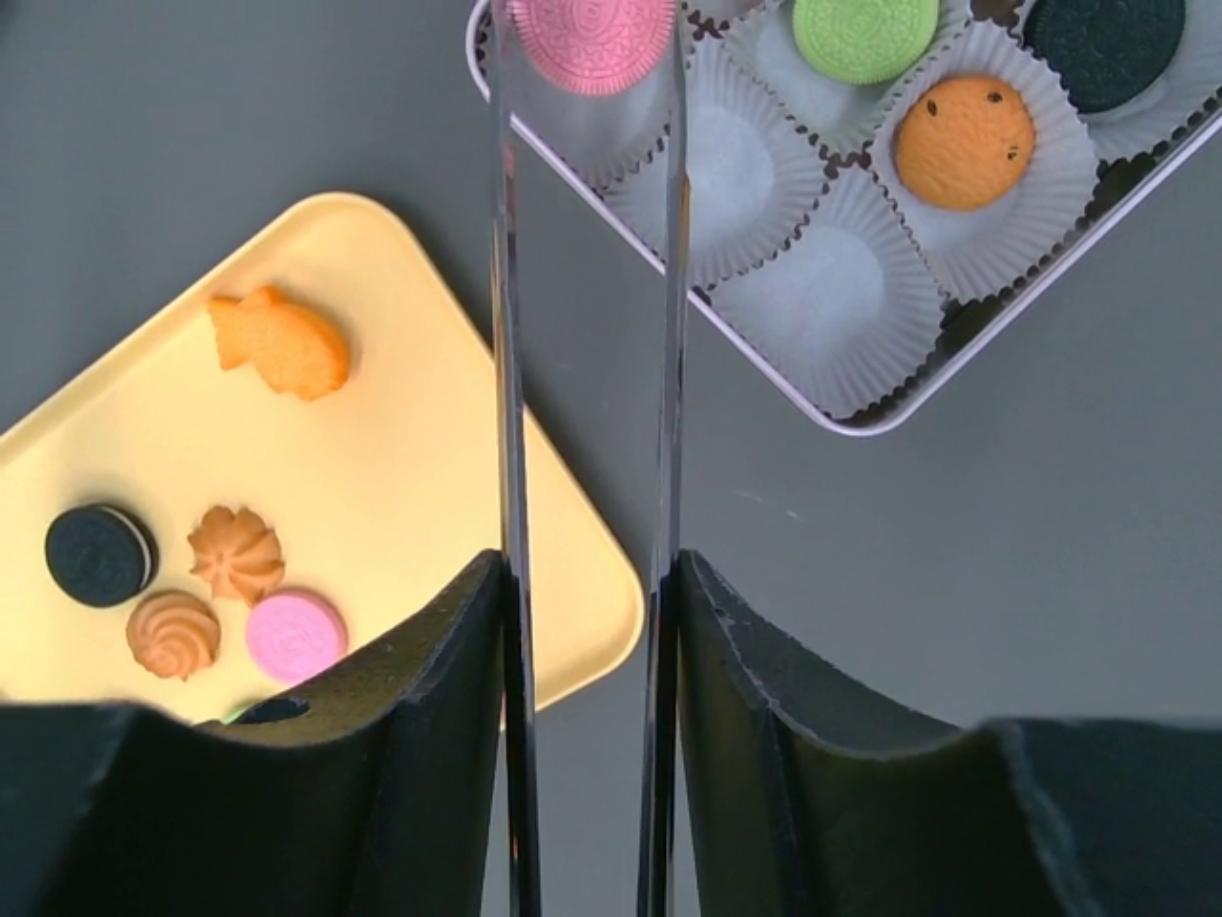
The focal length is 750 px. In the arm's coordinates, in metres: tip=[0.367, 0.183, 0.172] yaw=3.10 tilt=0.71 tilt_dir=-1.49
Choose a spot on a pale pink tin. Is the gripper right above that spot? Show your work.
Pale pink tin: pixel (873, 419)
Going straight down, the gripper lands at: (637, 453)
Gap right in the image ≈ 0.079 m
Gap up in the image ≈ 0.020 m
Image right, in the arm's axes = (cos(yaw), sin(yaw)) = (cos(3.10), sin(3.10)) = (-0.999, 0.042)
Image up, in the arm's axes = (-sin(yaw), cos(yaw)) = (-0.042, -0.999)
Move = gap right · image right + gap up · image up = 0.079 · (-0.999, 0.042) + 0.020 · (-0.042, -0.999) = (-0.080, -0.017) m
New position = tip + move = (0.367, 0.183) + (-0.080, -0.017) = (0.287, 0.166) m
Distance to move = √((-0.080)² + (-0.017)²) = 0.082 m
Lined up (within 0.02 m)? 0.082 ≥ 0.02, so no
